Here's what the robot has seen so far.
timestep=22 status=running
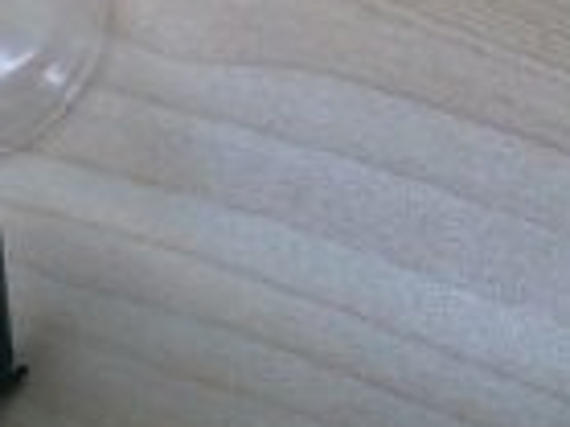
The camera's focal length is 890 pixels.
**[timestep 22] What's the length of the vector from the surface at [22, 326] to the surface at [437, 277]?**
approximately 1.9 inches

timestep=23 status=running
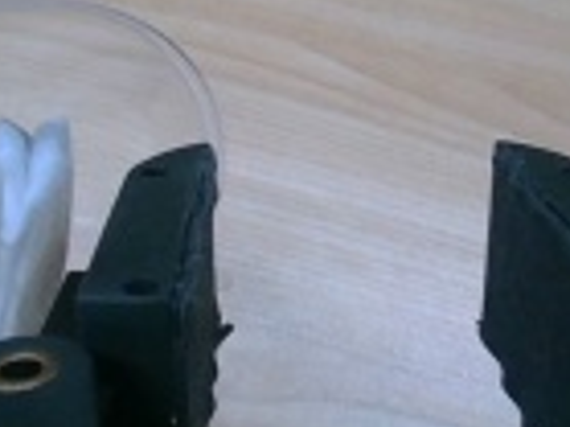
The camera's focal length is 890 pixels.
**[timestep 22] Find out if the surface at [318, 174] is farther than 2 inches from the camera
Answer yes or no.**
yes

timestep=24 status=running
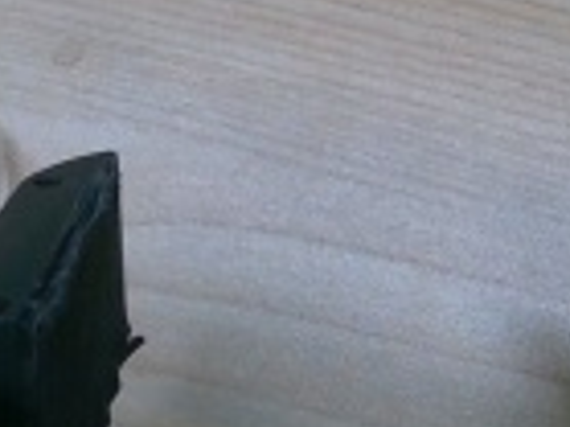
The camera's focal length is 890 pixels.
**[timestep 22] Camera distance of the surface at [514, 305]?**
approximately 4.2 inches

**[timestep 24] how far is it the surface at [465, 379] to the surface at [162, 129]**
approximately 2.3 inches

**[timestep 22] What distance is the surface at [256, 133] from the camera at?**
approximately 4.6 inches

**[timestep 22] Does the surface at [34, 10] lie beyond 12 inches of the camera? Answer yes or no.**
no

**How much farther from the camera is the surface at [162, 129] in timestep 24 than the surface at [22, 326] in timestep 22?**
1.3 inches

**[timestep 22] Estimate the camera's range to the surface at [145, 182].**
approximately 4.5 inches

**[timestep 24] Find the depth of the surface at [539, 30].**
approximately 5.5 inches

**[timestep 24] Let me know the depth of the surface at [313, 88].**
approximately 5.5 inches

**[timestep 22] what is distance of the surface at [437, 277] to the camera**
approximately 4.3 inches

